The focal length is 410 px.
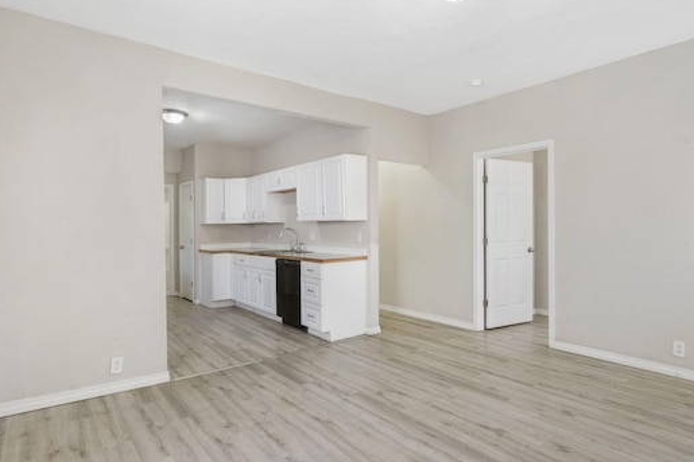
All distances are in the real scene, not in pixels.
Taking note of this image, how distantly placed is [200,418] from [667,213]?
158 inches

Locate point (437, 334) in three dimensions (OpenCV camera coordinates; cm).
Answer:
(106, 122, 478)

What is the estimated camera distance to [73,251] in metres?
2.99

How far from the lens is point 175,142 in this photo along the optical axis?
6.77 m

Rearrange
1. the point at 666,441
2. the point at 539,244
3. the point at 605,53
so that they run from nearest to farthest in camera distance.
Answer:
the point at 666,441 → the point at 605,53 → the point at 539,244

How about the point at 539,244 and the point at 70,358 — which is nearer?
the point at 70,358

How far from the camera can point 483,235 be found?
16.2ft

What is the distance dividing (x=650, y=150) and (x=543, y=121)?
1.03m

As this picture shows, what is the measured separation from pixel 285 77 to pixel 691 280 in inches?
157

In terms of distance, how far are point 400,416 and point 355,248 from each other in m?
2.62

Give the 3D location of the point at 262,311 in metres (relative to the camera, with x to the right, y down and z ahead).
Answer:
(-1.22, 1.16, 5.86)

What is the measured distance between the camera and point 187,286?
7253 mm

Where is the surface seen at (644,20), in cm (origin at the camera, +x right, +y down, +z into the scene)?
(217, -153, 298)

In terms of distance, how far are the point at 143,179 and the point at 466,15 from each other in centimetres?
274

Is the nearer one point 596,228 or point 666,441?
point 666,441

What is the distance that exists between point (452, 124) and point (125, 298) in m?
4.13

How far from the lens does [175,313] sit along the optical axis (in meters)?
6.11

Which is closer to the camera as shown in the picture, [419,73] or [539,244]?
[419,73]

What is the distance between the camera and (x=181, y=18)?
115 inches

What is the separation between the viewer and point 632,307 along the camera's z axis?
3635 millimetres

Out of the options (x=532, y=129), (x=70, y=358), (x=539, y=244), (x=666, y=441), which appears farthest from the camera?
(x=539, y=244)

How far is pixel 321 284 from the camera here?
14.9 ft

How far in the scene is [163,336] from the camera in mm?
3368
